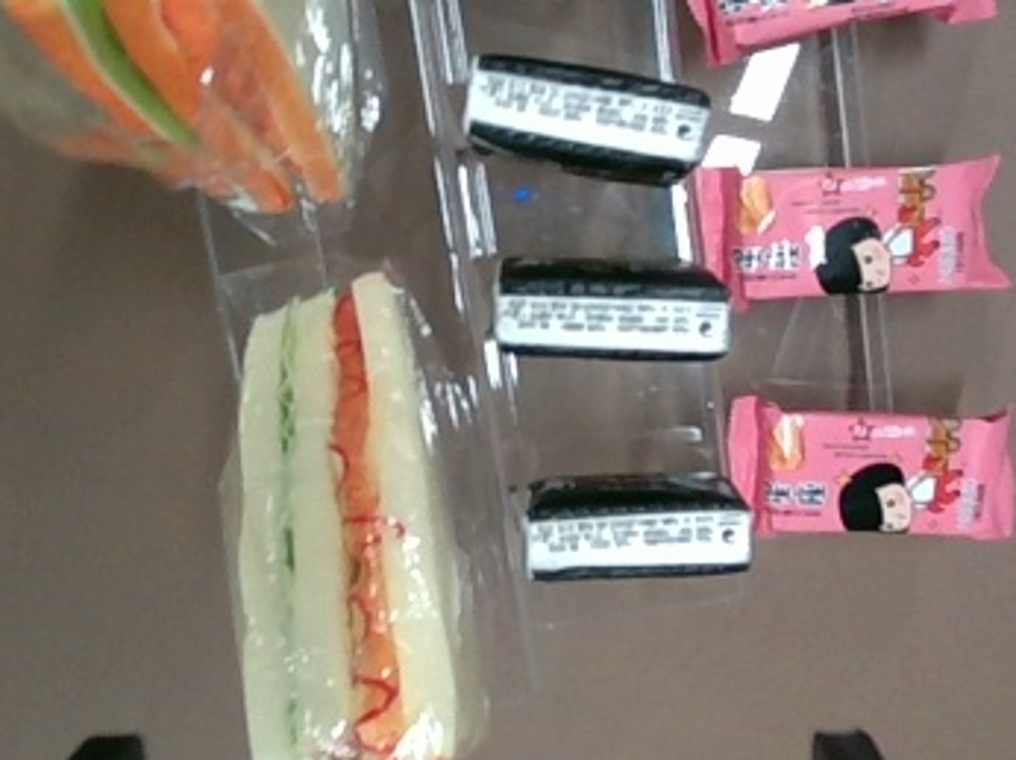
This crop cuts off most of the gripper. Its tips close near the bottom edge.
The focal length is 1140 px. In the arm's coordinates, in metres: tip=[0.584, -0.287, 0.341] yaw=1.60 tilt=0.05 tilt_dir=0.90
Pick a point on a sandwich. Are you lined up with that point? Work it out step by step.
Sandwich: pixel (362, 561)
Where the gripper would land: (512, 352)
Offset right in the image ≈ -0.036 m
Offset up in the image ≈ -0.017 m
Image right, in the arm's axes = (cos(yaw), sin(yaw)) = (cos(1.60), sin(1.60)) = (-0.029, 1.000)
Image up, in the arm's axes = (-sin(yaw), cos(yaw)) = (-1.000, -0.029)
Move = offset right × image right + offset up × image up = -0.036 × (-0.029, 1.000) + (-0.017) × (-1.000, -0.029) = (0.018, -0.036) m
New position = tip + move = (0.584, -0.287) + (0.018, -0.036) = (0.602, -0.323) m
Length of the move = √(0.018² + (-0.036)²) = 0.040 m
Lined up (within 0.02 m)? 0.040 ≥ 0.02, so no
